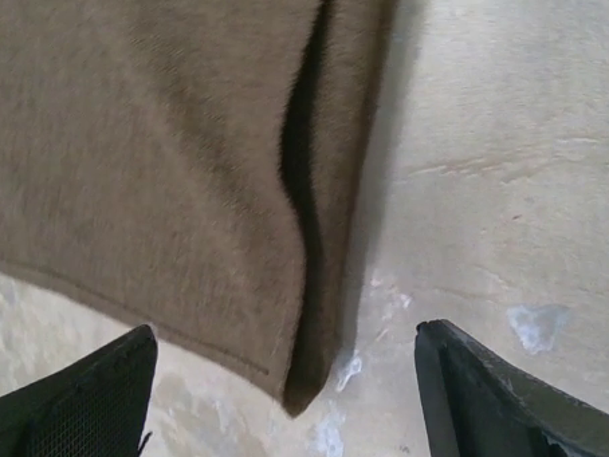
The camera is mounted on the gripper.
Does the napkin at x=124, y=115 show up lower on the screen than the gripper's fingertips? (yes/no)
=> No
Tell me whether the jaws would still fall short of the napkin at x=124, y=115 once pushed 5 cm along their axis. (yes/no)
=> Yes
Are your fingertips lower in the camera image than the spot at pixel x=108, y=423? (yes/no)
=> No
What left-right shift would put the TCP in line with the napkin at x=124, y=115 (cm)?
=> left by 7.2
